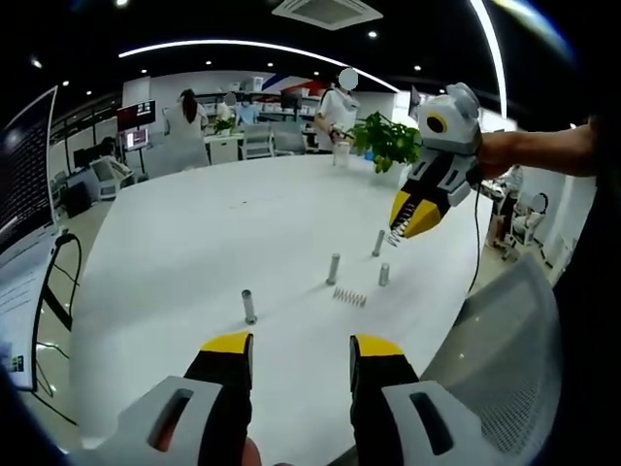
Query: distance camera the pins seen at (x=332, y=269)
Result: 31.9 centimeters
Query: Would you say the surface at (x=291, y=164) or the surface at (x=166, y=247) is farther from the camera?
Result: the surface at (x=291, y=164)
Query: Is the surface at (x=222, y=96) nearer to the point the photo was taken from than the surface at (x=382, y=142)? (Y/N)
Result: N
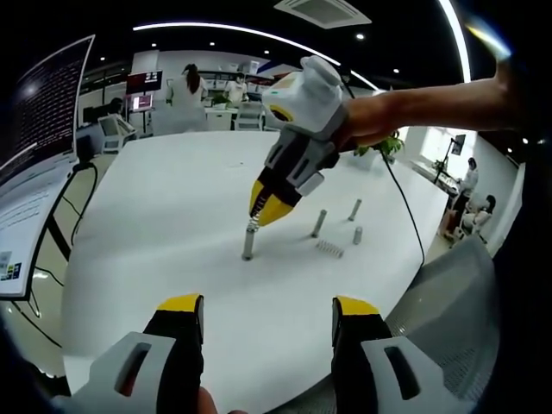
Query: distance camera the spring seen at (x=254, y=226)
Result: 24.4 centimeters
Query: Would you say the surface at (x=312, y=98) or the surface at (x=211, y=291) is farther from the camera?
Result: the surface at (x=211, y=291)
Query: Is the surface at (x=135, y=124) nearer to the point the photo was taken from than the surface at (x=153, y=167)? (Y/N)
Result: N
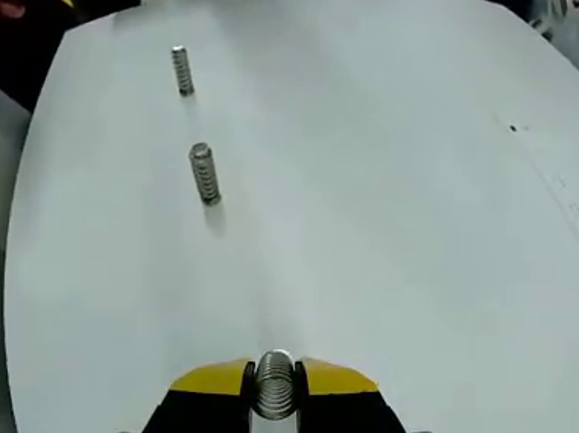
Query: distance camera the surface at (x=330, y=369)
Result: 9.9 centimeters
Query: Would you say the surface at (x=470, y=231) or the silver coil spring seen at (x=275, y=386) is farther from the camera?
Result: the surface at (x=470, y=231)
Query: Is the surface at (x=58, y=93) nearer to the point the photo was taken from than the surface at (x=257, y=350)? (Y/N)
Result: N
